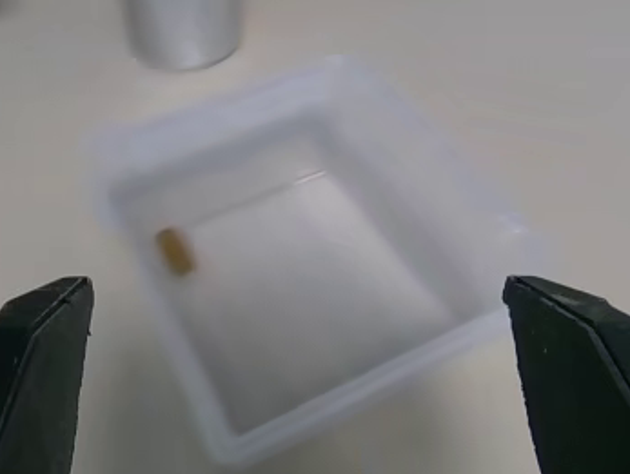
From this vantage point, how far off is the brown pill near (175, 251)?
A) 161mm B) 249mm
B
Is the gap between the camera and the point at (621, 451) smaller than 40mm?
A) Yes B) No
B
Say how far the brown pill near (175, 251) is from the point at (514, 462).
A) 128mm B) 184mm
A
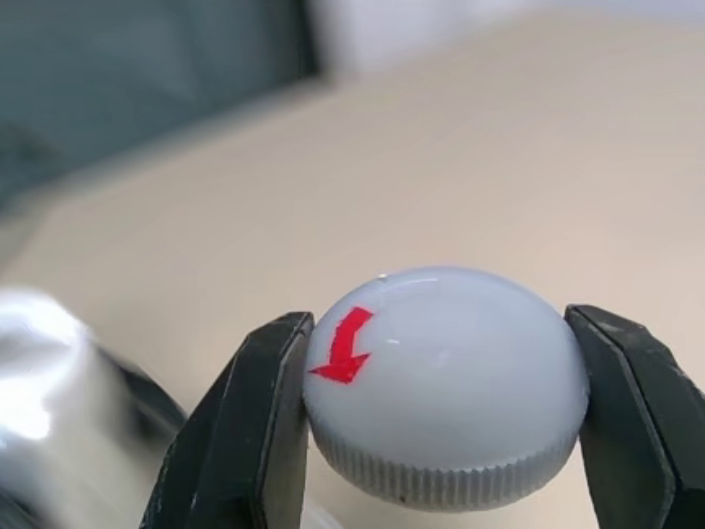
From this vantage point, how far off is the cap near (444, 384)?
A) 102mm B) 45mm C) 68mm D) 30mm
A
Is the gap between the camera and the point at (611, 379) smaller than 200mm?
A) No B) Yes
B
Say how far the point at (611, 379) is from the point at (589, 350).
10mm.
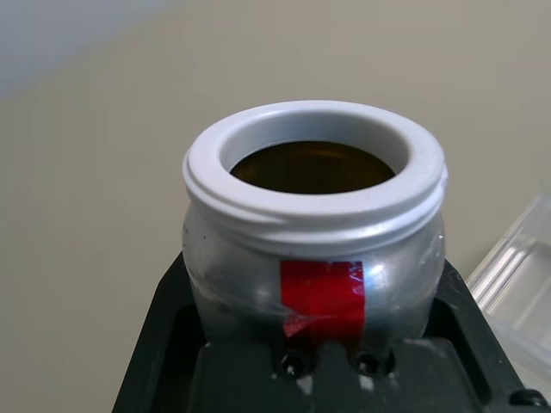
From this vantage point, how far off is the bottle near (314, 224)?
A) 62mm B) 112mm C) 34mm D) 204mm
A
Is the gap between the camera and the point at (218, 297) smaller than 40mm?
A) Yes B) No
B
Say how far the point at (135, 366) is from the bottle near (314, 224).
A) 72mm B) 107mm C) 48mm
C
